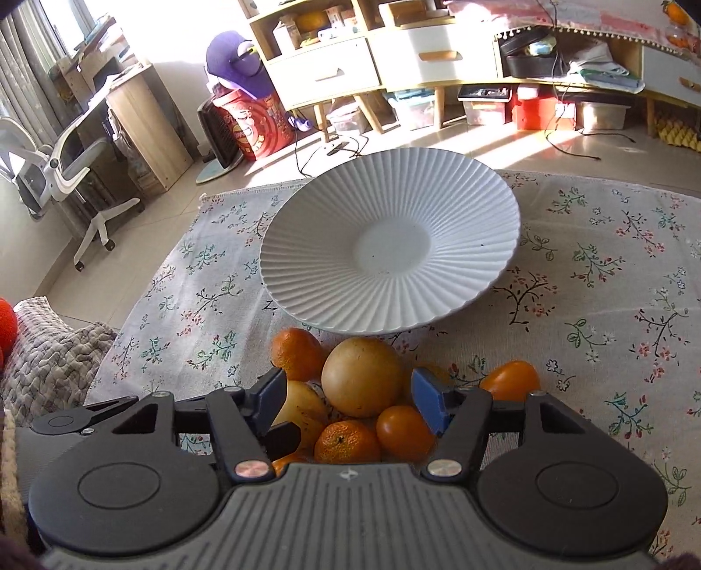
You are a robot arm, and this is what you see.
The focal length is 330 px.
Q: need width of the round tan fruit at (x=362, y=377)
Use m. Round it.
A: 0.05 meters, roughly.
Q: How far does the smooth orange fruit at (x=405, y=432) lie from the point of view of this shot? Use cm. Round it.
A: It's roughly 16 centimeters from the lens.
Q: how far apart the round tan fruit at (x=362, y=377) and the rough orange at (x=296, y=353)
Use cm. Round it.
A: Roughly 5 centimeters in a straight line.
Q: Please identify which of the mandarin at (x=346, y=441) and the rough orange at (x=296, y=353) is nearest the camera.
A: That would be the mandarin.
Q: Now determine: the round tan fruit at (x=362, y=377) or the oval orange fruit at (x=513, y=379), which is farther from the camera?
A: The round tan fruit is farther.
